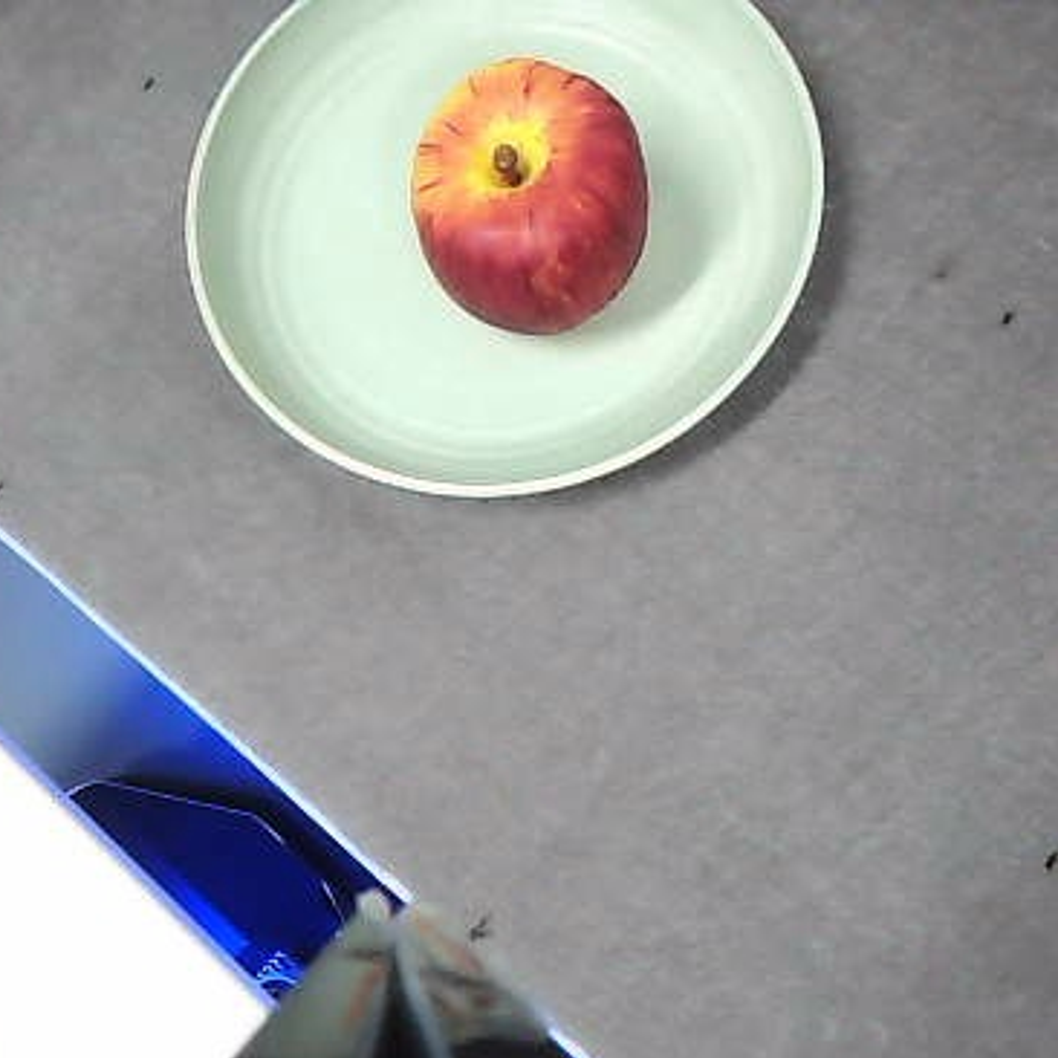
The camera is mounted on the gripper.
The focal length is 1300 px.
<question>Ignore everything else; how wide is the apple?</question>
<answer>2.7 inches</answer>
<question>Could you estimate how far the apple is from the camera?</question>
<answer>14.3 inches</answer>
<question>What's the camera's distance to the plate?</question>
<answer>17.3 inches</answer>
